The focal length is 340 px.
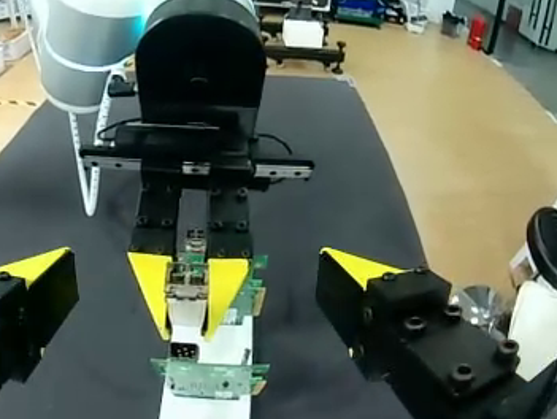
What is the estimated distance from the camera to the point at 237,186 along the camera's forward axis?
7.55 inches

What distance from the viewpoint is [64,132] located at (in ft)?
1.634

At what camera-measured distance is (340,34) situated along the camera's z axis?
301.1cm

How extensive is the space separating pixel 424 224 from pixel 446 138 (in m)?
0.789

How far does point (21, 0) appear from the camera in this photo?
8.770 ft

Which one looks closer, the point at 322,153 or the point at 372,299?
the point at 372,299

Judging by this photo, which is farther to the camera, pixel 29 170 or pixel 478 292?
pixel 478 292

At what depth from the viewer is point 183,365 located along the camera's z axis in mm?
169

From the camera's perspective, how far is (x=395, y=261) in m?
0.405

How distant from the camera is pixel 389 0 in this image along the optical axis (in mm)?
3239

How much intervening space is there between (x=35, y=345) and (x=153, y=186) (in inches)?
4.92

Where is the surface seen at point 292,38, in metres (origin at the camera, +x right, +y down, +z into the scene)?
(0.135, -1.169, 2.121)

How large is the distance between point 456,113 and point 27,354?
2596 millimetres

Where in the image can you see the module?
(186, 281)

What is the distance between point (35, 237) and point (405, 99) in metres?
2.367

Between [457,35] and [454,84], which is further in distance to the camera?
[457,35]

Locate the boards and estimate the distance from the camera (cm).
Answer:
(211, 376), 18.7 cm

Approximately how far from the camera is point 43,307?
74mm

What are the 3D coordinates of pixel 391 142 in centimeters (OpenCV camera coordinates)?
(66.3, -35.8, 184.6)
